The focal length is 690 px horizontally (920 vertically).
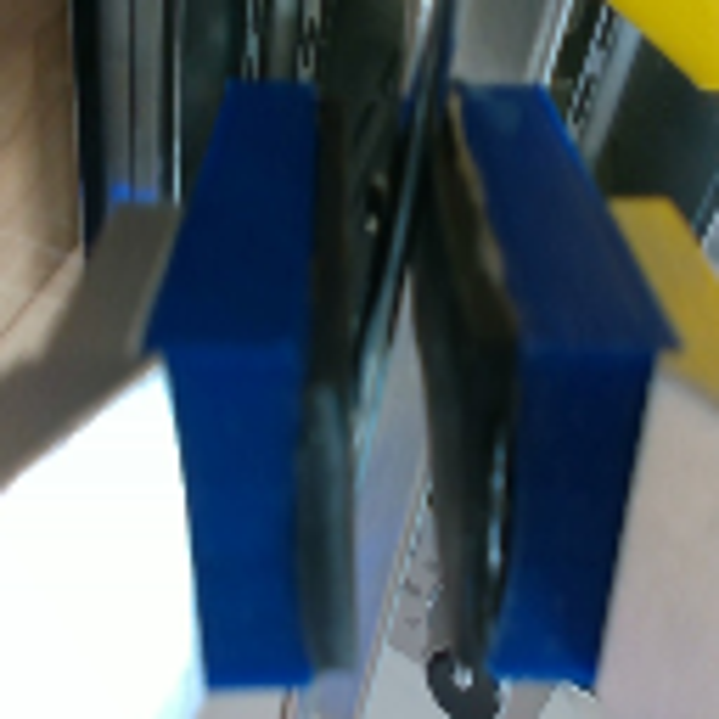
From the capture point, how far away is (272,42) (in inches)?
12.33

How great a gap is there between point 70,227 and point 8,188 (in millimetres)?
32

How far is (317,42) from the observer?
30.9 cm

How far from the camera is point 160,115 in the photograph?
0.240m

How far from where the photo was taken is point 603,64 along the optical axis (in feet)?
0.914

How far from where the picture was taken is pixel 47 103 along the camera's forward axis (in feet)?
0.763

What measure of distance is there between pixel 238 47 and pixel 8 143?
0.388 feet

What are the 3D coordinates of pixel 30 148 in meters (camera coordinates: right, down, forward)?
(-0.109, -0.052, 0.232)

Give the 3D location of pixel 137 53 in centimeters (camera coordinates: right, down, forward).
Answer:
(-7.4, -7.5, 23.1)

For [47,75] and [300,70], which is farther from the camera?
[300,70]

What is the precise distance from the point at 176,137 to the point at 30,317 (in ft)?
0.236

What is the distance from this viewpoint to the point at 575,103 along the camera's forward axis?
288mm

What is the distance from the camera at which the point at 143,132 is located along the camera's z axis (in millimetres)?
242

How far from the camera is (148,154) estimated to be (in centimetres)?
24.5

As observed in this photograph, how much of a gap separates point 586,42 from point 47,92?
0.654 ft

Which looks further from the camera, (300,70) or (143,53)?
(300,70)

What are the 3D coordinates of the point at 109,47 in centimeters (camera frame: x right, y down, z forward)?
(-8.1, -7.5, 22.7)

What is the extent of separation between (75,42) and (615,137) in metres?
0.209

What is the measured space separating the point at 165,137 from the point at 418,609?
16.7cm

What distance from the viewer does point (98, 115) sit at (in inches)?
9.09
